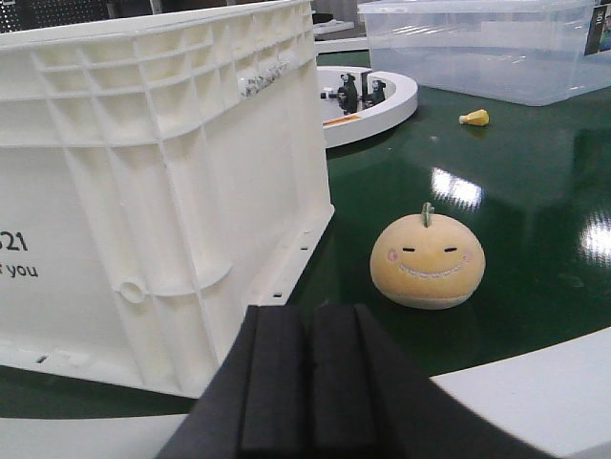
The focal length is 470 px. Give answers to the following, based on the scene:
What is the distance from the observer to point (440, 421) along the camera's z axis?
71 millimetres

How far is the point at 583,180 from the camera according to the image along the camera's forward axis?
0.537m

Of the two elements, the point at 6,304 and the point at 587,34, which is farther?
the point at 587,34

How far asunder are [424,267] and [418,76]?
0.840 metres

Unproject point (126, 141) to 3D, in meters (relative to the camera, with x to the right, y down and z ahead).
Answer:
(-0.089, -0.037, 0.235)

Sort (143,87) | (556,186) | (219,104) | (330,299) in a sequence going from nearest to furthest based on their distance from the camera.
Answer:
(143,87)
(219,104)
(330,299)
(556,186)

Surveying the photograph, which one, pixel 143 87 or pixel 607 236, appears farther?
pixel 607 236

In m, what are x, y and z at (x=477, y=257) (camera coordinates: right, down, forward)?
(0.124, 0.031, 0.342)

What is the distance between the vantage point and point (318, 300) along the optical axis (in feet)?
1.277

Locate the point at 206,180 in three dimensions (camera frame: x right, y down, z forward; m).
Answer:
(-0.056, -0.019, 0.264)

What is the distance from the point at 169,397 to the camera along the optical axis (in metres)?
0.303

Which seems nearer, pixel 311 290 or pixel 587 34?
pixel 311 290

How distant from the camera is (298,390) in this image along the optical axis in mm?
82

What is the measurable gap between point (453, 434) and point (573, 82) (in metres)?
0.912

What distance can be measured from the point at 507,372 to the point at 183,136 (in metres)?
0.231

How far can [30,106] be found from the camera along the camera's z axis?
0.243 meters

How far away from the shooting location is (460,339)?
0.329 meters

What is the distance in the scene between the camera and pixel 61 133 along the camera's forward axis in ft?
0.800

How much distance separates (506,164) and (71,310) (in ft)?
1.708

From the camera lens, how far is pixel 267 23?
1.100 ft

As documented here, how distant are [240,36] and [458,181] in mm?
369

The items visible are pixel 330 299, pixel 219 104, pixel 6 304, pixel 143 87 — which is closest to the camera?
pixel 143 87

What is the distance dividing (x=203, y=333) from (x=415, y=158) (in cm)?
46.3
